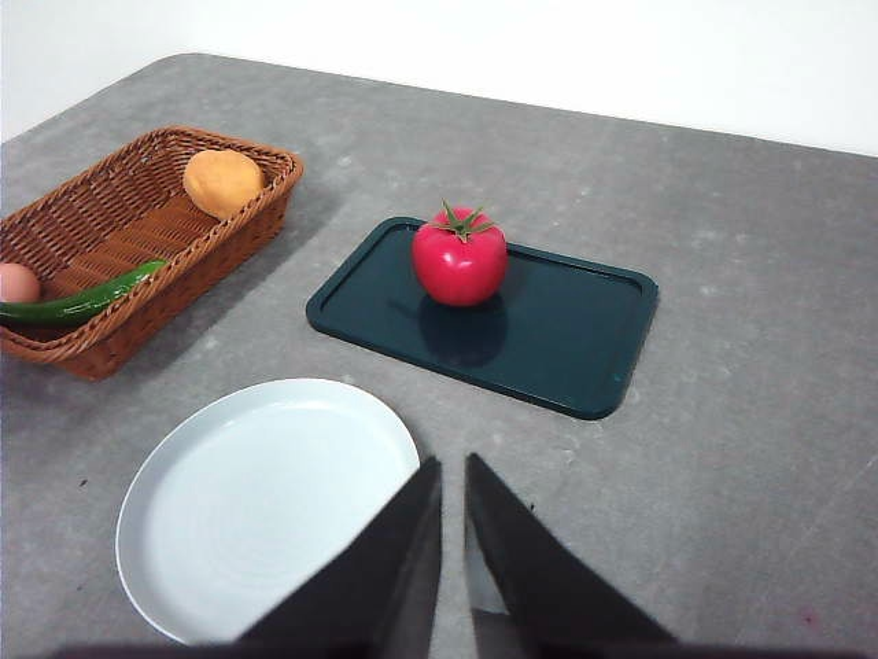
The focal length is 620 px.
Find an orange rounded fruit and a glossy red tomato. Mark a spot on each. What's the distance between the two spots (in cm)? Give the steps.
Orange rounded fruit: pixel (221, 181), depth ≈ 56.0 cm
Glossy red tomato: pixel (458, 256), depth ≈ 47.2 cm
Difference across the image ≈ 22.6 cm
Depth difference = 56.0 − 47.2 = 8.8 cm
Total distance = √(difference across the image² + depth difference²) = √(22.6² + 8.8²) = 24.3 cm
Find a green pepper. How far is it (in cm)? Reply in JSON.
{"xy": [76, 302], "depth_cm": 49.0}
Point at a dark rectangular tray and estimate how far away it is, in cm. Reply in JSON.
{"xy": [576, 331], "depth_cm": 49.1}
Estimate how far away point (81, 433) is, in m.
0.448
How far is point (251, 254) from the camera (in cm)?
58.4
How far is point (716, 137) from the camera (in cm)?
70.0
